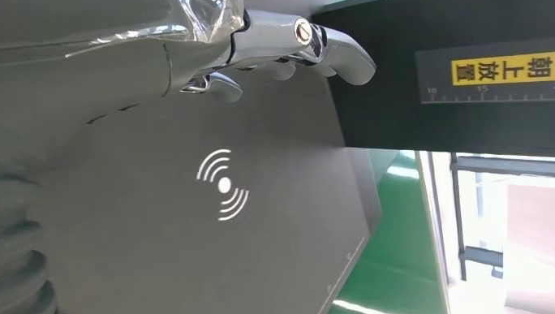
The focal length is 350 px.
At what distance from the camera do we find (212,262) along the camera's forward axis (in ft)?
0.827

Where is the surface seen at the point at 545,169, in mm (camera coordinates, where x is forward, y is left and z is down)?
(2479, -1956, 89)

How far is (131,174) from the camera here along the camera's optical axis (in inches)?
7.84

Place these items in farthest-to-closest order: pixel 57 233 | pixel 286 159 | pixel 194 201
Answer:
1. pixel 286 159
2. pixel 194 201
3. pixel 57 233

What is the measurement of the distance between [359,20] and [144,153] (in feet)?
0.696

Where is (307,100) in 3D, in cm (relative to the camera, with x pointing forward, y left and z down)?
(33.6, -2.9, -5.4)

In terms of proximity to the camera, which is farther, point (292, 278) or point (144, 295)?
point (292, 278)

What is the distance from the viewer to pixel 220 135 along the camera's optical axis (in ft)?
0.837

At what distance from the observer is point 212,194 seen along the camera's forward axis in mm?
251

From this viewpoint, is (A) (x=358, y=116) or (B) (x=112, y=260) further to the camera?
(A) (x=358, y=116)

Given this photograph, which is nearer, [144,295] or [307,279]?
[144,295]

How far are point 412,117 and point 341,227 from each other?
0.155 metres

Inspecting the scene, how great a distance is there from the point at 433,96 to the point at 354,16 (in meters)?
0.098

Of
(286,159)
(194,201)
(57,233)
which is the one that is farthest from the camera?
(286,159)

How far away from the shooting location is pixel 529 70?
245mm

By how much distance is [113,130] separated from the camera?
18.9 cm

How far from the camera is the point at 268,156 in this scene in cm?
30.1

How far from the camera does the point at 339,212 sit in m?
0.398

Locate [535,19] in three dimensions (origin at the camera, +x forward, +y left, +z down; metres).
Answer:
(0.228, -0.172, -0.091)

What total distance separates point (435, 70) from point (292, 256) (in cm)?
21.1

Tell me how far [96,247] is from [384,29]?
26.5 cm

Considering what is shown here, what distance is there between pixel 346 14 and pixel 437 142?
142mm

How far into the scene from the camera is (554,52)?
23.1 cm
